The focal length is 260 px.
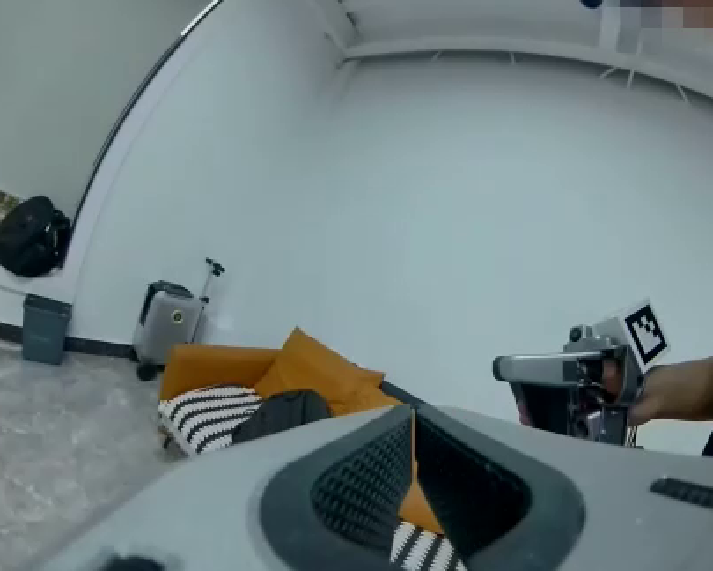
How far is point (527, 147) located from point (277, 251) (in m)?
1.647

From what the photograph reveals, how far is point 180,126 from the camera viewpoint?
1.320 m

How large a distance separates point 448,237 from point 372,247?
0.415 m

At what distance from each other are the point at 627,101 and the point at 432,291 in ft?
5.345

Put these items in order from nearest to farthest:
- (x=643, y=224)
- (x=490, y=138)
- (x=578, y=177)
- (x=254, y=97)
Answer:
1. (x=643, y=224)
2. (x=578, y=177)
3. (x=490, y=138)
4. (x=254, y=97)

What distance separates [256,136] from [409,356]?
1.725 meters

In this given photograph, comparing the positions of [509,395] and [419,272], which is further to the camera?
[419,272]

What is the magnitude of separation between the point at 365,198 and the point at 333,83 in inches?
49.38

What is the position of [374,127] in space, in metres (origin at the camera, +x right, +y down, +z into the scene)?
(0.087, -1.071, 1.649)

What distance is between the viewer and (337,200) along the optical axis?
1.643 meters

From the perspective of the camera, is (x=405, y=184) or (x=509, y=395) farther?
(x=405, y=184)

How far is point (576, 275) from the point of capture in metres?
0.903

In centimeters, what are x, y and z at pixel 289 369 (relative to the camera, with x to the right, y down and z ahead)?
(-31.0, 37.8, 120.2)

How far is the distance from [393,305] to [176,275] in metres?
1.375

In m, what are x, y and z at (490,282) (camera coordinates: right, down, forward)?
(0.599, -0.010, 1.096)

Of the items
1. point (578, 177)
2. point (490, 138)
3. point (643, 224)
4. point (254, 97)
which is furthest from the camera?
point (254, 97)

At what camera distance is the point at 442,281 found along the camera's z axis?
1208 mm

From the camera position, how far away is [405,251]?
1336 mm

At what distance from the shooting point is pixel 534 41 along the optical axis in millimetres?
994

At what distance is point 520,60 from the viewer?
1216 mm

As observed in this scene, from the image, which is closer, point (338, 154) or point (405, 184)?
point (405, 184)

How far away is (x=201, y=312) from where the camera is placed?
1.672m

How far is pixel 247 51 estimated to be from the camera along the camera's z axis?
1.382 meters
